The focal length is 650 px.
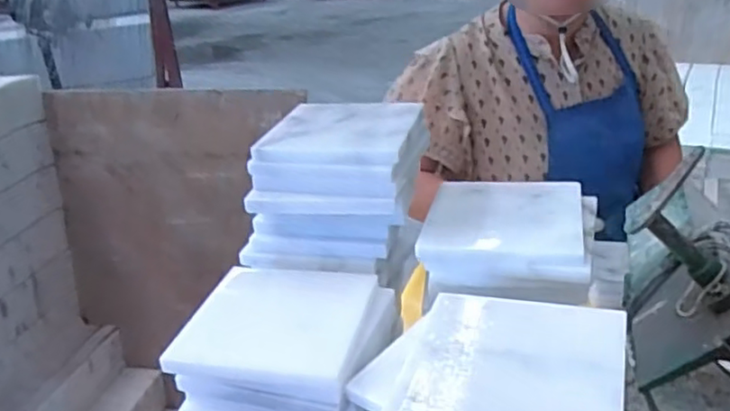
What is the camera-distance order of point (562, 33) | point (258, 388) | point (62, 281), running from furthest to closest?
1. point (62, 281)
2. point (562, 33)
3. point (258, 388)

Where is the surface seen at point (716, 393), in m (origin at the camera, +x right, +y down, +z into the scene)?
(0.412, 0.220, 0.756)

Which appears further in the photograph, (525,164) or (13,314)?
(13,314)

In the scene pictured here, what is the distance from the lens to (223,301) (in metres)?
0.40

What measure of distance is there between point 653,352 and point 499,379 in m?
0.38

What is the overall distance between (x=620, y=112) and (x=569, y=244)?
0.71 m

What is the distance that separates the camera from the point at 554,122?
1.00 meters

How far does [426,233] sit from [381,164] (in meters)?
0.05

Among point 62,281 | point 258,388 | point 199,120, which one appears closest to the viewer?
point 258,388

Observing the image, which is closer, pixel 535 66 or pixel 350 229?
pixel 350 229

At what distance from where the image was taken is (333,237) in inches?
17.80

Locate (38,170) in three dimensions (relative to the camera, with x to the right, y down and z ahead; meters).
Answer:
(-0.769, -0.082, 1.518)

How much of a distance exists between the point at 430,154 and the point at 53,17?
217.3 cm

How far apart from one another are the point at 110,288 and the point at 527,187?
4.718ft

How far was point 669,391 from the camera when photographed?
30.74 inches

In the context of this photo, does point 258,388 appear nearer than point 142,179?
Yes

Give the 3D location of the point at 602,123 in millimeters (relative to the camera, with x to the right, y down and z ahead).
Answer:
(372, -129, 1010)

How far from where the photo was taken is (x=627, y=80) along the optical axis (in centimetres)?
103.3

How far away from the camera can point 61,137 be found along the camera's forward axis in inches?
61.41

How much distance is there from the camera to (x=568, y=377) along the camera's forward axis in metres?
0.29

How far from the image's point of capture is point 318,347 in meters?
0.35

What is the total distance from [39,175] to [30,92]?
19.6 centimetres

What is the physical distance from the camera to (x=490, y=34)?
3.339 feet
